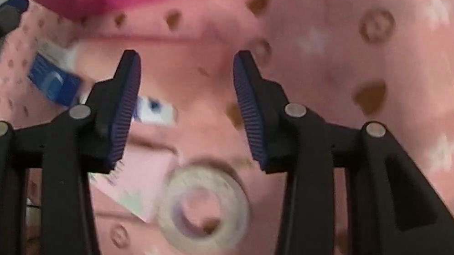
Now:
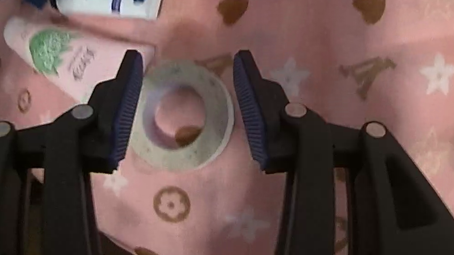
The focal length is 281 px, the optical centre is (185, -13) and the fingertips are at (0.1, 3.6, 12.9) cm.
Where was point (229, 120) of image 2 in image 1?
[245, 215]
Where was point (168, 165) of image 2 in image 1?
[198, 250]
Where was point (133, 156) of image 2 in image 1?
[168, 243]
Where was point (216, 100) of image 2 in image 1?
[233, 200]
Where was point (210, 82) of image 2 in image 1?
[227, 186]
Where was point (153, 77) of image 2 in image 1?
[178, 179]
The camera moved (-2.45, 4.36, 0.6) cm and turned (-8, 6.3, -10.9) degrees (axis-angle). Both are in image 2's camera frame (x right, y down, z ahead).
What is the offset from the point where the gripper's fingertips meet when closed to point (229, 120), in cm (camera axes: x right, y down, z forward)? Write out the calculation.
Same point in image 1: (245, 215)
Lens distortion: large, but it has little effect on this depth
Corrected for the turn = (245, 215) rotated by (8, -6.3, 10.9) degrees = (173, 158)
Shift in x = 173 - 229 = -56 px
Pixels from centre = 173 - 185 = -12 px
Depth = (focal length * move right - pixels from centre * move ahead) / shift = (281 * (-2.45) - (-12) * 0.6) / (-56) = (-688.45 - (-7.2)) / (-56) = -681.25 / (-56) = 12.2 cm
Right of the camera ≈ 2.1 cm
Down from the camera ≈ 6.3 cm
Offset = (right, down, depth) - fingertips = (2.1, 6.3, 12.2) - (0.1, 3.6, 12.9) = (2.0, 2.7, -0.7) cm
If I closed now, would that point be between the fingertips? no
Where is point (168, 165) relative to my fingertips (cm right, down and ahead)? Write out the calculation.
Same point in image 1: (198, 250)
Lens distortion: too large to triangulate
Depth ≈ 11.8 cm
Right of the camera ≈ -0.9 cm
Down from the camera ≈ 8.8 cm
Offset = (right, down, depth) - fingertips = (-0.9, 8.8, 11.8) - (0.1, 3.6, 12.9) = (-1.0, 5.2, -1.1) cm
If I closed now, would that point be between the fingertips? no
